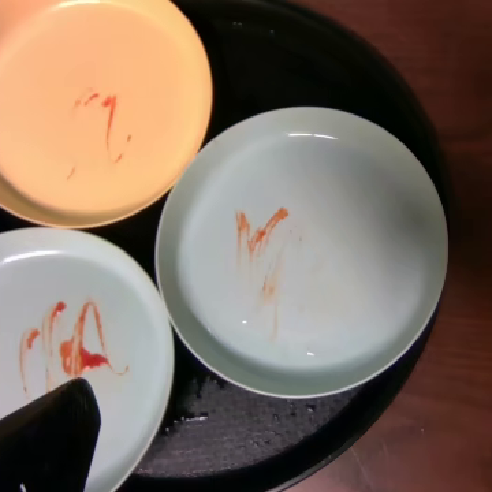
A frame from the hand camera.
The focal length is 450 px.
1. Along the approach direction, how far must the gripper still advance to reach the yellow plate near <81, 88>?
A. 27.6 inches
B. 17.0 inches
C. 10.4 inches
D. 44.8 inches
C
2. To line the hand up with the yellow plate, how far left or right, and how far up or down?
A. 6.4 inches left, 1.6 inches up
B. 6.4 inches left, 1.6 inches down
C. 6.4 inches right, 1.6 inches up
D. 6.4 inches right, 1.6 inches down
A
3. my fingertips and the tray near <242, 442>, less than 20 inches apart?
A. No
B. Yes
B
